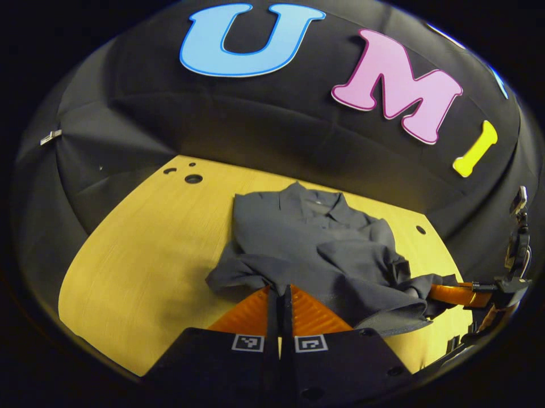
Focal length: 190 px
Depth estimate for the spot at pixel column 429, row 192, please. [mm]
Approximately 504 mm.

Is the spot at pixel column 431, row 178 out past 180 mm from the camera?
Yes.

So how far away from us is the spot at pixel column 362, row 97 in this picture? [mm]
Approximately 322 mm.

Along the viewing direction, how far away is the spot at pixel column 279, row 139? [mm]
Approximately 466 mm.

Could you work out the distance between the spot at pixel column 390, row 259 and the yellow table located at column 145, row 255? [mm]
Approximately 486 mm.

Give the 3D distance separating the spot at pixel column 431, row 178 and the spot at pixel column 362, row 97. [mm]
Approximately 413 mm.

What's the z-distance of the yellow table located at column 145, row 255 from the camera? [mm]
Approximately 266 mm.

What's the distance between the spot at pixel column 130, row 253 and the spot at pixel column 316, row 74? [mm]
Approximately 575 mm.

